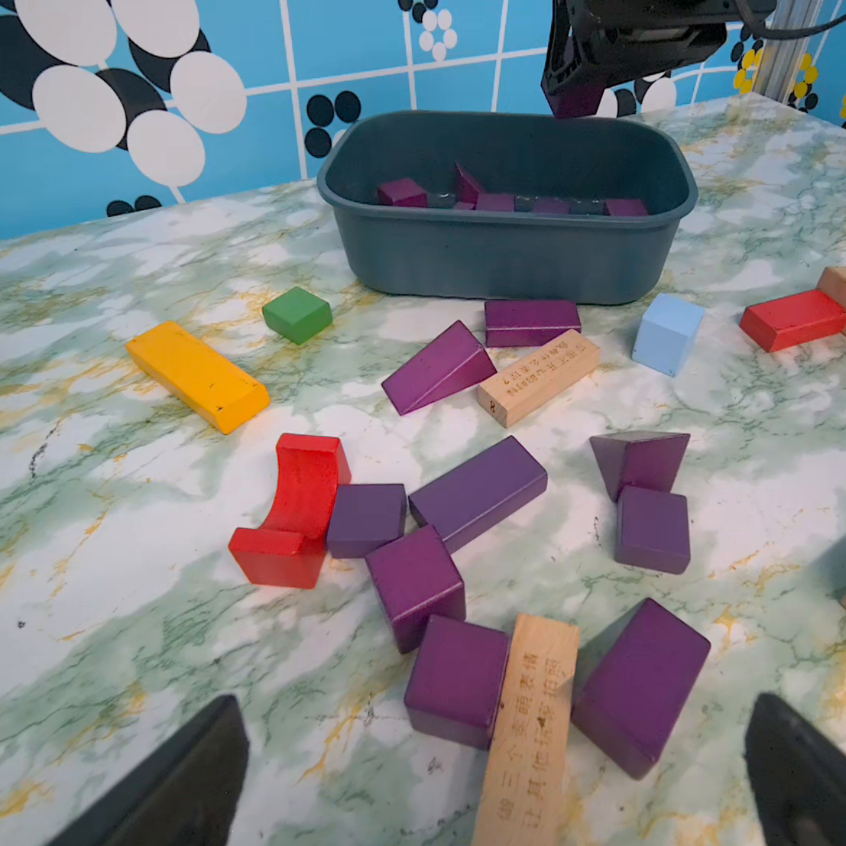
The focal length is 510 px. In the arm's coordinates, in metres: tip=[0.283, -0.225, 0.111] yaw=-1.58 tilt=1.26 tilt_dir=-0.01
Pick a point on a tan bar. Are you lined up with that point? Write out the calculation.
Tan bar: pixel (527, 753)
Spot straight below the gripper: (479, 823)
Gap right in the picture ≈ 0.016 m
Gap up in the picture ≈ 0.017 m
Picture right, in the arm's axes = (cos(yaw), sin(yaw)) = (cos(-1.58), sin(-1.58)) = (-0.009, -1.000)
Picture up, in the arm's axes = (-sin(yaw), cos(yaw)) = (1.000, -0.009)
Move = gap right · picture right + gap up · picture up = 0.016 · (-0.009, -1.000) + 0.017 · (1.000, -0.009) = (0.017, -0.016) m
Target = tip + move = (0.283, -0.225) + (0.017, -0.016) = (0.300, -0.241) m
Length of the move = √(0.017² + (-0.016)²) = 0.023 m
Lined up (within 0.02 m)? 0.023 ≥ 0.02, so no
